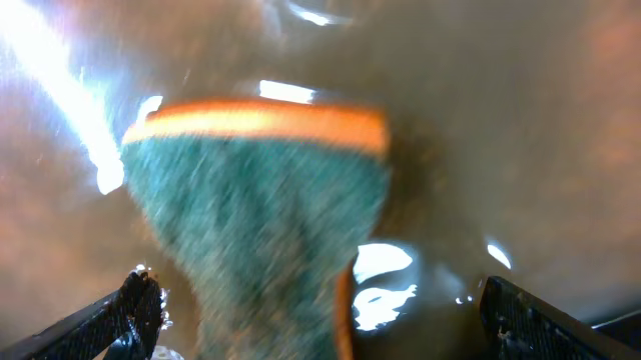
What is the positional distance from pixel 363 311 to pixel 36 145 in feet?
0.353

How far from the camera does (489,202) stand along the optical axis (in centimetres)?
9.7

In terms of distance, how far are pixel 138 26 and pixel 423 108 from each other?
0.246 ft

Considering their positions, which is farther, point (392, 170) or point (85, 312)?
point (392, 170)

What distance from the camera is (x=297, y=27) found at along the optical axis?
0.263 feet

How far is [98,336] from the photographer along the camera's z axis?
71mm

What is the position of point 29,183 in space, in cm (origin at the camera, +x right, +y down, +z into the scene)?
(-8.3, 0.1, 9.1)

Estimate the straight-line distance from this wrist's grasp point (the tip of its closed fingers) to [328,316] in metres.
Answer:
0.018

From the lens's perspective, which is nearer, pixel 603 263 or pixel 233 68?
pixel 233 68

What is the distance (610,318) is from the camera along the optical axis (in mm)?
109

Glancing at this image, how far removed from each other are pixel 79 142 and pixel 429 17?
0.098 metres

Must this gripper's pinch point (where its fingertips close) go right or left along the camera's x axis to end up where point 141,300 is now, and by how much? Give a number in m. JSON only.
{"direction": "left", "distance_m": 0.047}

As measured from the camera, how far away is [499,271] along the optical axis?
0.104 metres

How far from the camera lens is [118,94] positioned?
0.084 m

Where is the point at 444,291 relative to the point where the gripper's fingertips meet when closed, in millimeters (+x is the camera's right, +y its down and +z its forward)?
(41, 3, 11)

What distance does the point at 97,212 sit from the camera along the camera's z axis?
94 mm

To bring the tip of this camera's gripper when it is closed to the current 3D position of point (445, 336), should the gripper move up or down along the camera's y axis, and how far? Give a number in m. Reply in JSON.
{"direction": "down", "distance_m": 0.020}

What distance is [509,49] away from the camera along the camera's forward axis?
0.083 m

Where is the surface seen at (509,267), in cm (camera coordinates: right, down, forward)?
(6.0, 2.8, 10.4)

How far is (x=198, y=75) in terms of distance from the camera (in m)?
0.083

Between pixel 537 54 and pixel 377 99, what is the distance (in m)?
0.043

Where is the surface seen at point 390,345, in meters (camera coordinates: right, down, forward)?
(0.024, 0.057, 0.113)

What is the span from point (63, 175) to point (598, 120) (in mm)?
150

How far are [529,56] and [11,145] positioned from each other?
140 mm
